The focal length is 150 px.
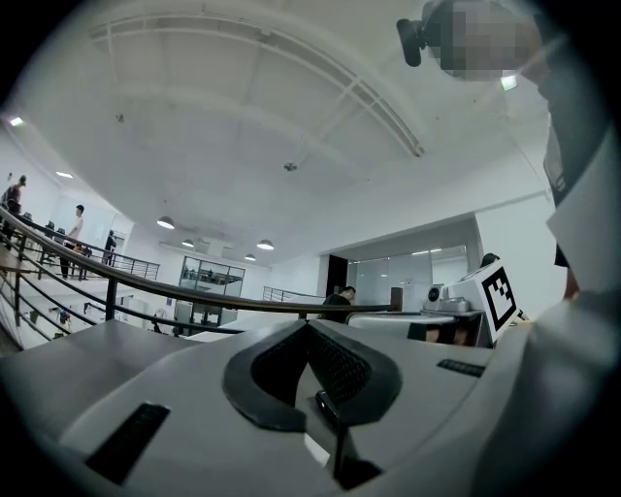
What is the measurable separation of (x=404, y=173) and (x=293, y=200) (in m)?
2.912

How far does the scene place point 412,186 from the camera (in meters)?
2.053

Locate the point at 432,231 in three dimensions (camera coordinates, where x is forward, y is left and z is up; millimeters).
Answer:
(2221, -2286, 335)

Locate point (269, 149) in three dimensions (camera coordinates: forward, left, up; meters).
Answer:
(2.551, 0.775, 1.995)

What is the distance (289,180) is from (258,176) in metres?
0.769

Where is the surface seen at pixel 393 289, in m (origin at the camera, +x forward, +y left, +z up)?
(2.063, -1.333, -0.628)

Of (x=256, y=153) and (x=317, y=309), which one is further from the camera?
(x=256, y=153)

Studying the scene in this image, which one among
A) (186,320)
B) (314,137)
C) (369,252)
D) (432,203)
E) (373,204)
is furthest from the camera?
(186,320)

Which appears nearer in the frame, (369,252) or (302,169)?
(302,169)

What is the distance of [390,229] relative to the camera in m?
2.360

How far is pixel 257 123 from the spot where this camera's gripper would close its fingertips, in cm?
295.5

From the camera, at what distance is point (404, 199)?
218.0cm

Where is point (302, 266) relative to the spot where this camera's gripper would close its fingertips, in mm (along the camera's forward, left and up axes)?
(5082, 218, -548)

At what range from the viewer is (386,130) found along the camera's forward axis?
1822 mm

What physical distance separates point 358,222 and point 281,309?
2530 mm

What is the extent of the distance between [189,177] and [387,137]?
482.8 cm

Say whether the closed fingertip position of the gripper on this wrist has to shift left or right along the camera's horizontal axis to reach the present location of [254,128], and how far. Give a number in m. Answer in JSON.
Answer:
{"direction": "left", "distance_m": 0.959}

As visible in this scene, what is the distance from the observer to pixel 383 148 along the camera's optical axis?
7.092 ft

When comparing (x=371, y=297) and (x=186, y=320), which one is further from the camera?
(x=186, y=320)

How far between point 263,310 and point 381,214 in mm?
2560

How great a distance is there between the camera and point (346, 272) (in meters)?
5.040

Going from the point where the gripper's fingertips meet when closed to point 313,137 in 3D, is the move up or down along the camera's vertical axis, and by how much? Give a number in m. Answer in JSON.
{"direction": "up", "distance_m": 2.067}

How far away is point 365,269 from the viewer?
15.906 feet

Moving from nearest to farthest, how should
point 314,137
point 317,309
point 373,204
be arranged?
point 317,309, point 314,137, point 373,204

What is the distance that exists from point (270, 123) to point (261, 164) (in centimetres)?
111.1

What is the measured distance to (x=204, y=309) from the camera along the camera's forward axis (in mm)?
6433

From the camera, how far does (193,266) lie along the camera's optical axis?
585.6 cm
